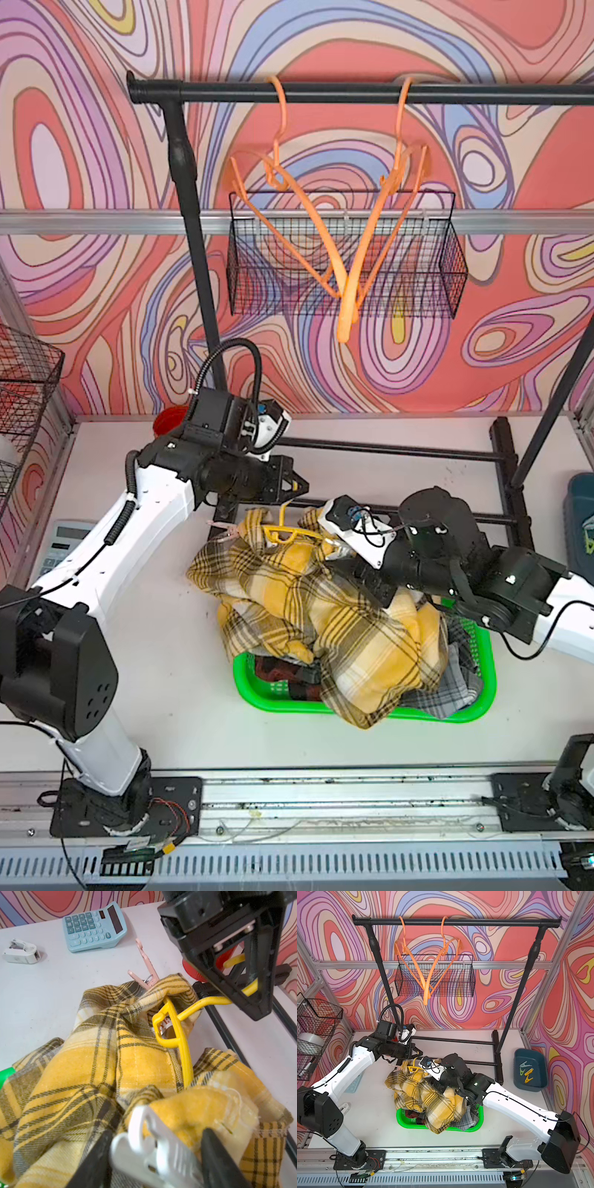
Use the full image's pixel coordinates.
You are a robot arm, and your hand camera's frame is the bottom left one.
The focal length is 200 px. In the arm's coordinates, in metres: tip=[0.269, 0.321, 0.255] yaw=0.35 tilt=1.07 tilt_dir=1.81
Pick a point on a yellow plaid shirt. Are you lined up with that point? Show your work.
Yellow plaid shirt: pixel (80, 1082)
Spot straight below the gripper: (127, 1161)
Gap right in the image ≈ -0.052 m
Gap up in the image ≈ 0.040 m
Image right, in the arm's axes = (cos(yaw), sin(yaw)) = (cos(0.35), sin(0.35)) = (0.939, 0.343)
Image up, in the arm's axes = (-sin(yaw), cos(yaw)) = (-0.343, 0.939)
Move = gap right × image right + gap up × image up = -0.052 × (0.939, 0.343) + 0.040 × (-0.343, 0.939) = (-0.063, 0.020) m
Target = tip + move = (0.269, 0.321) + (-0.063, 0.020) = (0.206, 0.341) m
Length of the move = √((-0.063)² + 0.020²) = 0.066 m
Lined up (within 0.02 m)? 0.066 ≥ 0.02, so no
